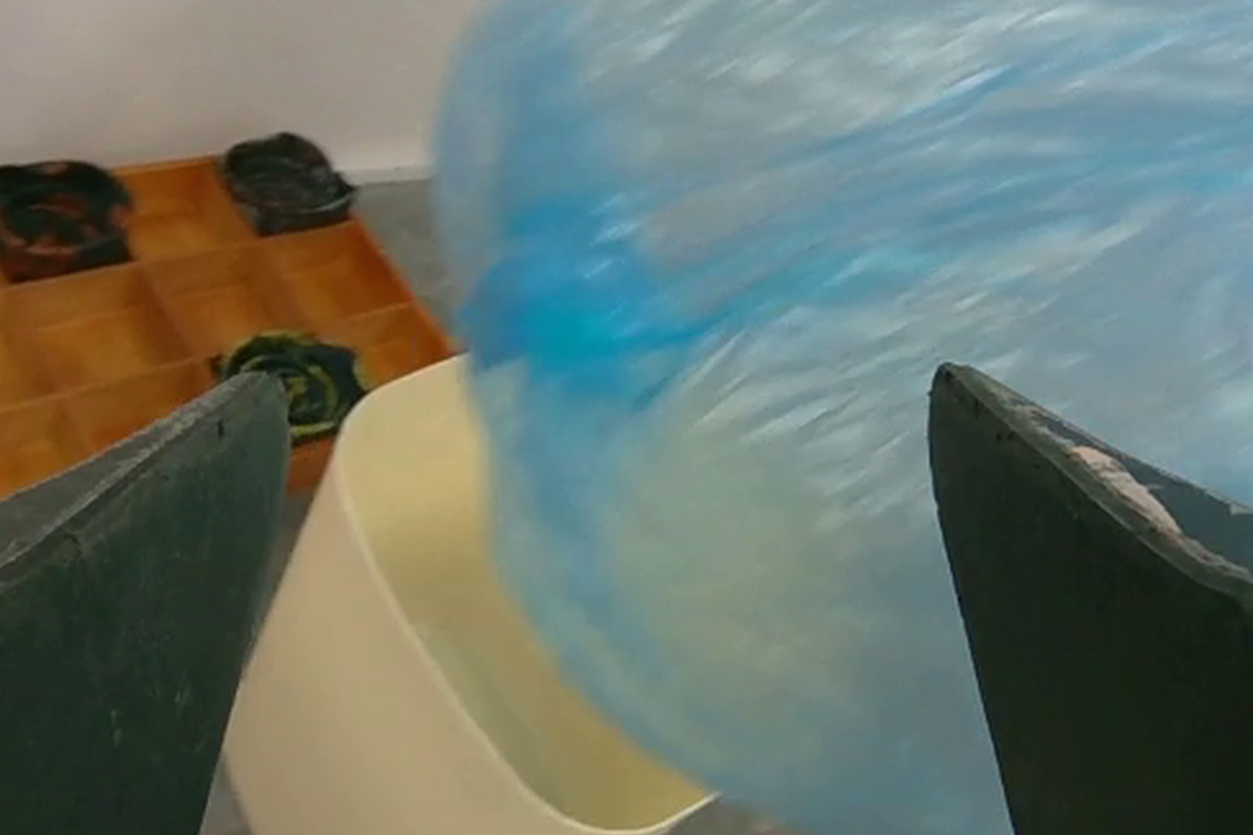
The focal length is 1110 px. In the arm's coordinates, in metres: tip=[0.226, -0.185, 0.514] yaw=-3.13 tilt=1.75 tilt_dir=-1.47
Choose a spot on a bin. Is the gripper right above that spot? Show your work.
Bin: at (386, 692)
Going straight down, the gripper lands: below the image
Gap right in the image ~ 0.045 m
Gap up in the image ~ 0.110 m
Image right, in the arm's axes = (cos(yaw), sin(yaw)) = (cos(-3.13), sin(-3.13)) = (-1.000, -0.012)
Image up, in the arm's axes = (-sin(yaw), cos(yaw)) = (0.012, -1.000)
Move = gap right * image right + gap up * image up = 0.045 * (-1.000, -0.012) + 0.110 * (0.012, -1.000) = (-0.044, -0.111) m
Goal = tip + move = (0.226, -0.185) + (-0.044, -0.111) = (0.182, -0.296) m
Distance to move = sqrt((-0.044)**2 + (-0.111)**2) = 0.119 m
Lined up (within 0.02 m)? 0.119 >= 0.02, so no
